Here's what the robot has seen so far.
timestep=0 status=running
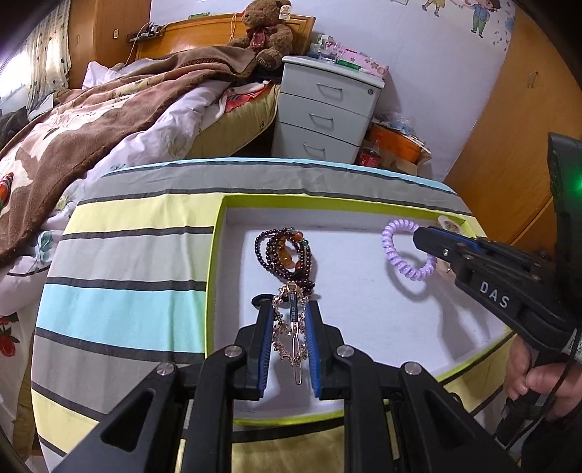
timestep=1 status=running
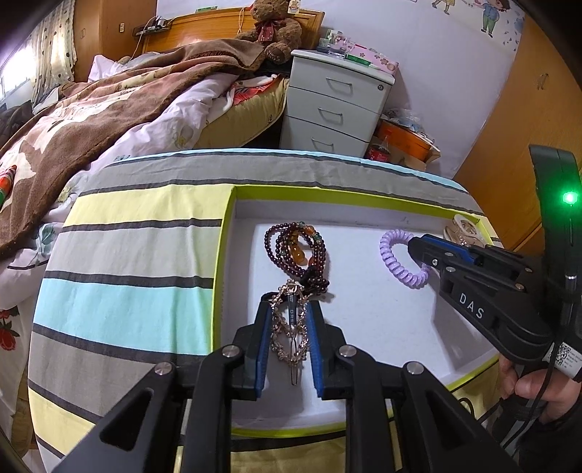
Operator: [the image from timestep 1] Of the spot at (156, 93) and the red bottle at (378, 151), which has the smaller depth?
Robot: the spot at (156, 93)
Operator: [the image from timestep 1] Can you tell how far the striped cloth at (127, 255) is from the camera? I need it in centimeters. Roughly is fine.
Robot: 14 cm
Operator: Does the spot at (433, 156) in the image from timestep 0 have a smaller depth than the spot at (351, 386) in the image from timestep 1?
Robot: nope
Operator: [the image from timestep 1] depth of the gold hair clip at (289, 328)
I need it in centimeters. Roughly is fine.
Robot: 13 cm
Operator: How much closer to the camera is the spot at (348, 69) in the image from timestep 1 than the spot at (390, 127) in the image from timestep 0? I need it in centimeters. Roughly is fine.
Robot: 36 cm
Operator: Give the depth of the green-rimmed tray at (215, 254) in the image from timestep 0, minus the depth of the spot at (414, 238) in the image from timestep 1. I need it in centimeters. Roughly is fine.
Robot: -4 cm
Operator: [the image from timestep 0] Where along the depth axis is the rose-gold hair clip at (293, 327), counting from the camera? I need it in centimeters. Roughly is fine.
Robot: 12 cm
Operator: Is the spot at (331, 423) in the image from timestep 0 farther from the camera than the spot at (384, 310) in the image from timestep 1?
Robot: nope
